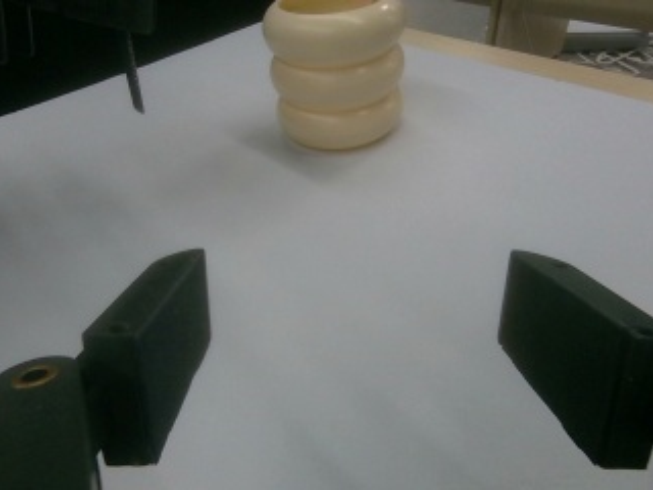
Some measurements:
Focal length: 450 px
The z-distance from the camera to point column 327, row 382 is 0.203m.
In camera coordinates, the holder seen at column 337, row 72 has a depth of 0.303m.
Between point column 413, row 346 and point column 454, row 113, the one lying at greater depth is point column 454, row 113.
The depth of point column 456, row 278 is 0.242m.
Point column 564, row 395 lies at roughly 0.082m from the camera.
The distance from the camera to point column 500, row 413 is 0.186m.
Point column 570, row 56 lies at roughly 2.026m from the camera.
